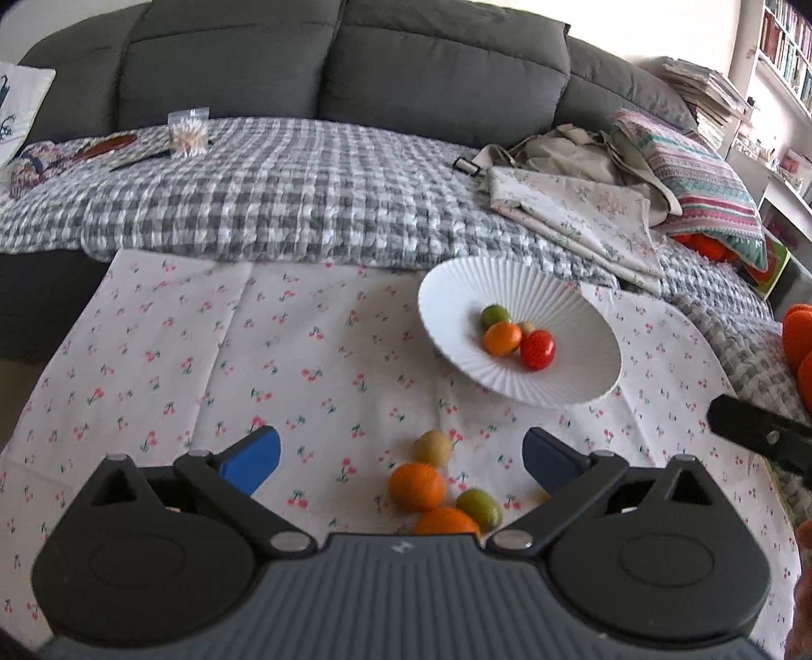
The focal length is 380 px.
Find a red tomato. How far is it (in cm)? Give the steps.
Position in the image: (537, 349)
Edge pixels: (537, 330), (537, 370)
Apparent size = 370 - 330 = 40 px
Actual size ~ 3.8 cm
Depth = focal length * actual size / apparent size = 380 * 3.8 / 40 = 36.1 cm
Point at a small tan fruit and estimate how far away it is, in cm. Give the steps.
Position in the image: (432, 450)
Edge pixels: (416, 441), (450, 454)
Apparent size = sqrt((450 - 416)**2 + (454 - 441)**2) = 36 px
Actual size ~ 2.7 cm
Depth = focal length * actual size / apparent size = 380 * 2.7 / 36 = 28.5 cm
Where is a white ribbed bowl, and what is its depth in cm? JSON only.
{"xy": [452, 299], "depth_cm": 38.3}
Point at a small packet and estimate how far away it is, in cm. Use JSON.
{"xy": [187, 125], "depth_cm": 45.9}
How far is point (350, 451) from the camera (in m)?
0.270
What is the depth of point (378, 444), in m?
0.277
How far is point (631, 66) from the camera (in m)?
0.752
